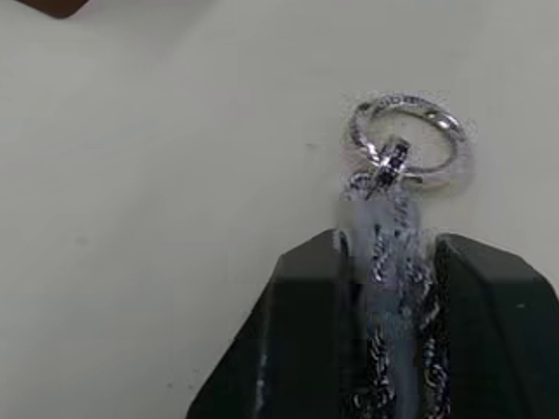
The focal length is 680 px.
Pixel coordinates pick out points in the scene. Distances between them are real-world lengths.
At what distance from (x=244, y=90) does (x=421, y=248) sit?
0.130ft

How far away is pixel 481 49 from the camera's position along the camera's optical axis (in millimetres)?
118

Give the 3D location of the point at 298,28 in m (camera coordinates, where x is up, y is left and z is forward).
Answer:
(0.032, -0.003, 0.121)

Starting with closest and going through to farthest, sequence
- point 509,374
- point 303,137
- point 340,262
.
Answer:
point 509,374 < point 340,262 < point 303,137

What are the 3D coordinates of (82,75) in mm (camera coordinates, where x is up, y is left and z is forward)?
(22, 33, 115)

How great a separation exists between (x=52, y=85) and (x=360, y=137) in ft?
0.17

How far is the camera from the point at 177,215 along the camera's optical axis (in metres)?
0.10

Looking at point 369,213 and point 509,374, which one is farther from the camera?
point 369,213

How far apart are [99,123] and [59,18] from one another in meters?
0.03

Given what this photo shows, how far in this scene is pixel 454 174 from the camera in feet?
0.34

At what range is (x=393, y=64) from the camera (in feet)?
0.38

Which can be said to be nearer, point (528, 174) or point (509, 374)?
point (509, 374)

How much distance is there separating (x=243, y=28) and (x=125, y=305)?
0.05 meters

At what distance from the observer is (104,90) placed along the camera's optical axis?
0.371ft

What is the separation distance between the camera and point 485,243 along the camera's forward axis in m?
0.10

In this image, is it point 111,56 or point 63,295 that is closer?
point 63,295

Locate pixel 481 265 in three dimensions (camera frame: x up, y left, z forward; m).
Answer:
(-0.007, -0.025, 0.083)

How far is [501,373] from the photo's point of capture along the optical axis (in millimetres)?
67

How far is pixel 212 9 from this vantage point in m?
0.12

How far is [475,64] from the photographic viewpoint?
0.12m

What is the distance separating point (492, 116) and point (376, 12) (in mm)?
30

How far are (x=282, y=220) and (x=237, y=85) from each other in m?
0.03

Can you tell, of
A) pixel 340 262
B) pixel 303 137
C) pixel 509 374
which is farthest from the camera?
pixel 303 137
